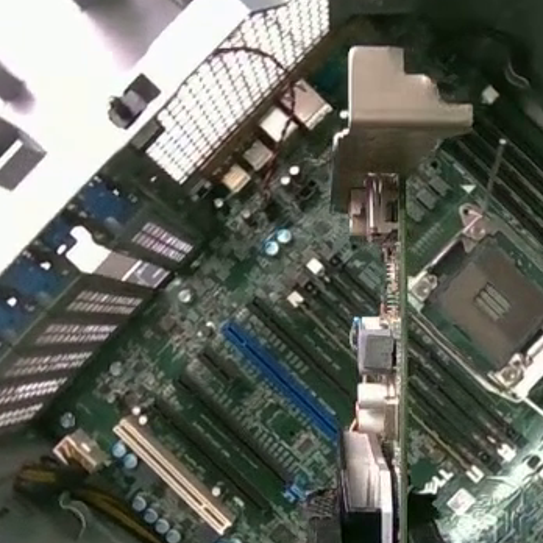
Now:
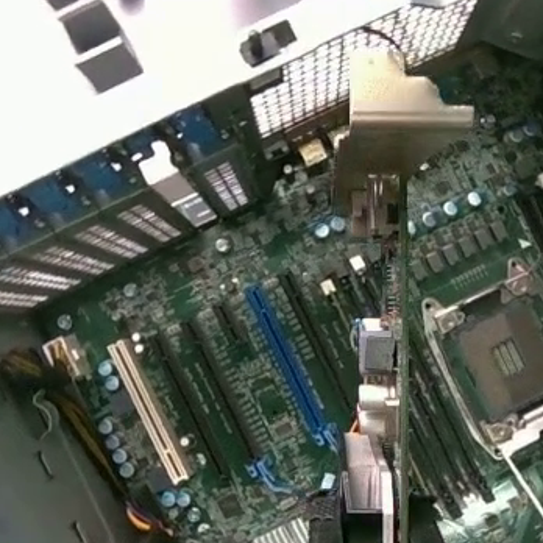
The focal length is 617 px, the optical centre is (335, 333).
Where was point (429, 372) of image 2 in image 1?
[422, 343]
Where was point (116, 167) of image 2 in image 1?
[45, 266]
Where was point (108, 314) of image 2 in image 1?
[104, 399]
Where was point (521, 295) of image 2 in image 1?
[483, 238]
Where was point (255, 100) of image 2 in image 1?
[154, 154]
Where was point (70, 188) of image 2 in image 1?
[12, 300]
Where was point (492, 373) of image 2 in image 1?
[482, 322]
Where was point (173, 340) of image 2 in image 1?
[173, 401]
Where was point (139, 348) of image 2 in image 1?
[143, 420]
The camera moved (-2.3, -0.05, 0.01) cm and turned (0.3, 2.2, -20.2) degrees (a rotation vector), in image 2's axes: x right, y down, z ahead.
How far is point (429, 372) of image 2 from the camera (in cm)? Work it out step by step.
Match in image 1: (422, 343)
Lens distortion: small
Corrected for the turn = (422, 343) rotated by (-0.3, -2.2, 20.2) degrees = (389, 371)
Shift in x = 389 − 429 = -40 px
Pixels from centre = 389 − 335 = 54 px
Depth = (focal length × move right − pixels from centre × move ahead) ÷ shift = (617 × (-2.3) − 54 × 0.01) ÷ (-40) = (-1419.1 − 0.54) ÷ (-40) = -1419.64 ÷ (-40) = 35.5 cm
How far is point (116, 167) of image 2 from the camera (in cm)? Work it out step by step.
Match in image 1: (45, 266)
Lens distortion: small
Corrected for the turn = (45, 266) rotated by (-0.3, -2.2, 20.2) degrees = (58, 166)
Shift in x = 58 − 116 = -58 px
Pixels from centre = 58 − 335 = -277 px
Depth = (focal length × move right − pixels from centre × move ahead) ÷ shift = (617 × (-2.3) − (-277) × 0.01) ÷ (-58) = (-1419.1 − (-2.77)) ÷ (-58) = -1416.33 ÷ (-58) = 24.4 cm
